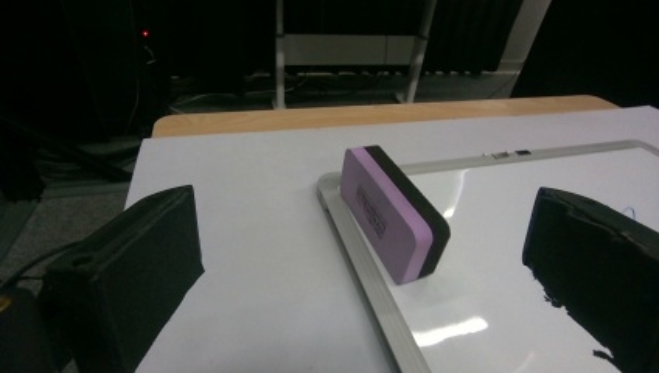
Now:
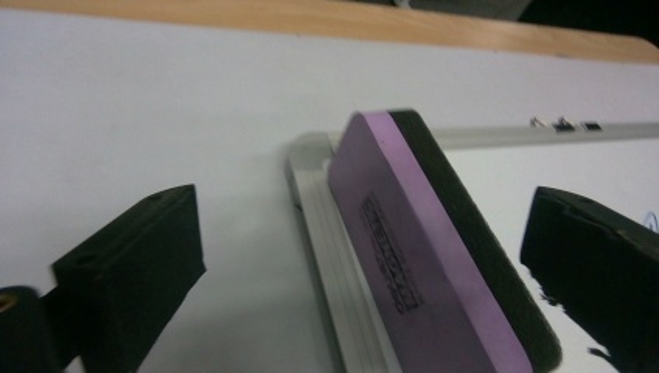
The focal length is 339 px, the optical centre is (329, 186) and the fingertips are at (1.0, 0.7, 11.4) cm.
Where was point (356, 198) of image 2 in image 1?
[353, 190]
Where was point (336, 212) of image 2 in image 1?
[346, 207]
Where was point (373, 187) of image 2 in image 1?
[359, 181]
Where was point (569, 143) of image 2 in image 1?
[506, 163]
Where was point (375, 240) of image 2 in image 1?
[364, 208]
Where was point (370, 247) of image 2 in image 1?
[363, 214]
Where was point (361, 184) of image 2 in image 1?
[354, 182]
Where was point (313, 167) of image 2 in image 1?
[332, 188]
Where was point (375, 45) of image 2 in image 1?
[367, 127]
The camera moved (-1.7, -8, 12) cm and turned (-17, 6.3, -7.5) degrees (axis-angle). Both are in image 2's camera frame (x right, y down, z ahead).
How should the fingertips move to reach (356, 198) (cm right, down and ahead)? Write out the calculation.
Match in image 1: (353, 190)
Lens distortion: small
Corrected for the turn = (353, 190) rotated by (17, -6.3, 7.5) degrees = (322, 88)
Shift in y = 88 − 198 = -110 px
Pixels from centre = 88 − 186 = -98 px
Depth = (focal length × move down − pixels from centre × move ahead) / shift = (339 × (-8) − (-98) × 12) / (-110) = (-2712 − (-1176)) / (-110) = -1536 / (-110) = 14.0 cm
Right of the camera = (x − centre x) × depth / focal length = (356 − 329) × 14.0 / 339 = 1.1 cm
Down from the camera = (y − centre y) × depth / focal length = (198 − 186) × 14.0 / 339 = 0.5 cm
From the fingertips = (right, down, depth) − fingertips = (1.1, 0.5, 14.0) − (1.0, 0.7, 11.4) = (0.1, -0.2, 2.6) cm
Would the fingertips close on that exact spot? no
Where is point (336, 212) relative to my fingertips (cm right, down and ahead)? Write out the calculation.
Match in image 1: (346, 207)
Lens distortion: small
Corrected for the turn = (346, 207) rotated by (17, -6.3, 7.5) degrees = (312, 105)
Shift in y = 105 − 212 = -107 px
Pixels from centre = 105 − 186 = -81 px
Depth = (focal length × move down − pixels from centre × move ahead) / shift = (339 × (-8) − (-81) × 12) / (-107) = (-2712 − (-972)) / (-107) = -1740 / (-107) = 16.3 cm
Right of the camera = (x − centre x) × depth / focal length = (336 − 329) × 16.3 / 339 = 0.3 cm
Down from the camera = (y − centre y) × depth / focal length = (212 − 186) × 16.3 / 339 = 1.3 cm
From the fingertips = (right, down, depth) − fingertips = (0.3, 1.3, 16.3) − (1.0, 0.7, 11.4) = (-0.7, 0.6, 4.9) cm
Would the fingertips close on that exact spot? no
